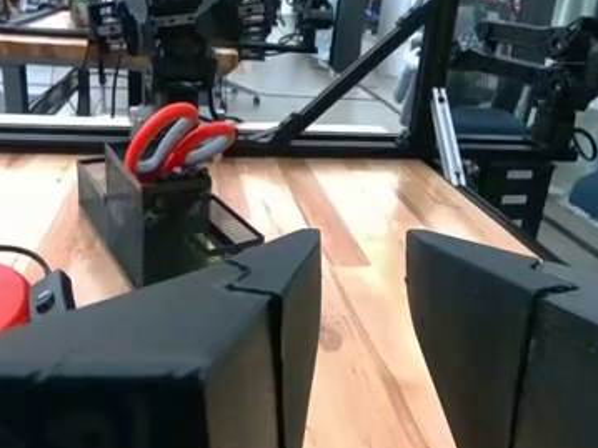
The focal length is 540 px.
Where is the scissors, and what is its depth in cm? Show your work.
Pixel: (194, 142)
Opposite edges: (125, 157), (216, 121)
Apparent span = sqrt((216 - 125)**2 + (157 - 121)**2) = 98 px
Real span ~ 7.3 cm
Distance from the camera = focal length * real span / apparent span = 540 * 7.3 / 98 = 40.2 cm
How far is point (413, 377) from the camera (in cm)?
37.4
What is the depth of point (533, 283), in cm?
6.7
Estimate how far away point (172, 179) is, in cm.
40.2
